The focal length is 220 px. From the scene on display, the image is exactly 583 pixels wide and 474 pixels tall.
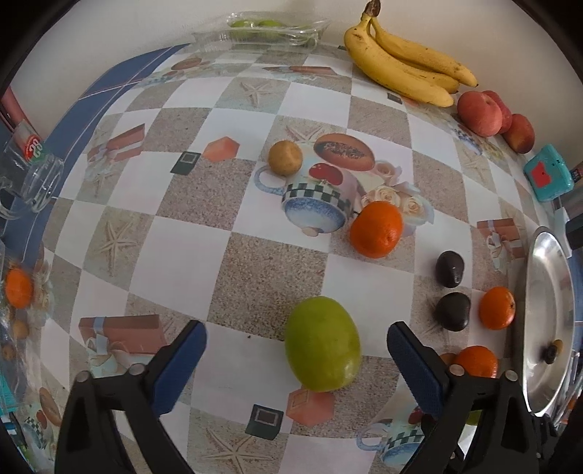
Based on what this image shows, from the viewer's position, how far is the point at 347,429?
0.11 m

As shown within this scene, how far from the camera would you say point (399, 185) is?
0.551ft

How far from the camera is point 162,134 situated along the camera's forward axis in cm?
16.9

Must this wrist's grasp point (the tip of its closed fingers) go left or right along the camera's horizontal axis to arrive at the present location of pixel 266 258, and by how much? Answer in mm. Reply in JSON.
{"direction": "left", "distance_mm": 19}

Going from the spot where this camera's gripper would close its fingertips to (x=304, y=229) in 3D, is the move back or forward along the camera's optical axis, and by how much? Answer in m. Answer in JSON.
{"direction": "forward", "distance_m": 0.021}

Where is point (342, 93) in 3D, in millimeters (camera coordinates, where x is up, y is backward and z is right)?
(181, -197, 52)

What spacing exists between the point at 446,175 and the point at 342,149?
11.2 centimetres

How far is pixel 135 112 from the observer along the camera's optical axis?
0.18 m

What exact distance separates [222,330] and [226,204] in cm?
8.8

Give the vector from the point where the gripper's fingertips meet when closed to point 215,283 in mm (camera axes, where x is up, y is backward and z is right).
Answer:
(18, -7, -51)

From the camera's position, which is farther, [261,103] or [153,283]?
[261,103]

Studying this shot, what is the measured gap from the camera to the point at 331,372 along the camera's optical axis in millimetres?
97

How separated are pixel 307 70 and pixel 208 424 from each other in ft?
1.22

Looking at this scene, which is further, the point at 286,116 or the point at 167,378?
the point at 286,116

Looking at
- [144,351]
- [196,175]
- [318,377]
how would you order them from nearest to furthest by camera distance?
[318,377]
[144,351]
[196,175]

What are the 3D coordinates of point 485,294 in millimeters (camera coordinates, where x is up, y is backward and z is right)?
(-32, -139, 164)

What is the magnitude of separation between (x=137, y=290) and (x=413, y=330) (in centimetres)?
19.9

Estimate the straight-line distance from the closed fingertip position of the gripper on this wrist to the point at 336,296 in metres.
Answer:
0.03

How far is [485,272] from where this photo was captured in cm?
15.3

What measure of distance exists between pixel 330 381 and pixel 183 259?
4.70 inches

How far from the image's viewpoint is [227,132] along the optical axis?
0.17 m

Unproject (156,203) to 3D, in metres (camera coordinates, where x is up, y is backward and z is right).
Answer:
(0.042, -0.150, -0.110)

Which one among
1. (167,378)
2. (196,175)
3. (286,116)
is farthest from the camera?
(286,116)

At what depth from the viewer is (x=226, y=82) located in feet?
0.63

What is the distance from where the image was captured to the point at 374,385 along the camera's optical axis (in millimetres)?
124

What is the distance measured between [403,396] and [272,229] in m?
0.15

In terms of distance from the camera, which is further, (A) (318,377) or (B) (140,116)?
(B) (140,116)
